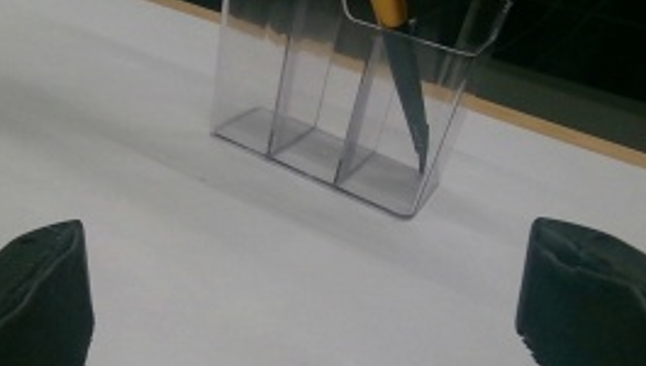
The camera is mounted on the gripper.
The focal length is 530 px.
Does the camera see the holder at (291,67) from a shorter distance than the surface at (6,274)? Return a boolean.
False
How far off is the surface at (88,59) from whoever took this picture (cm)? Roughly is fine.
37 cm.
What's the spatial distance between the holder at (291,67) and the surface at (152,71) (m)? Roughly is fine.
0.15 m.
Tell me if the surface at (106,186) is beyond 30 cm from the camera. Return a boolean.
False
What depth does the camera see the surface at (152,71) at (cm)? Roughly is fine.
37 cm.
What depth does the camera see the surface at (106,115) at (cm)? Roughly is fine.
30 cm.
